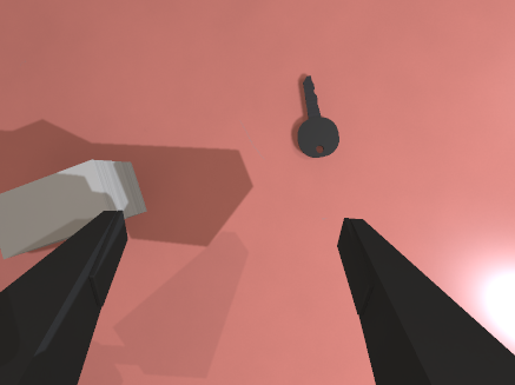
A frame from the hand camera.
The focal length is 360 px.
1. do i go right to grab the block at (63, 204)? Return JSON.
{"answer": false}
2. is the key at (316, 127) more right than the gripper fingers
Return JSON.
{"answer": true}
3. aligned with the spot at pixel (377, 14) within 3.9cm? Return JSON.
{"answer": false}
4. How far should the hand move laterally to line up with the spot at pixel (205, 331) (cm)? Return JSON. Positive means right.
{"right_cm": -1.6}
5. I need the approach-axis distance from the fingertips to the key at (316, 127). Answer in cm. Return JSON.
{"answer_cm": 6.5}
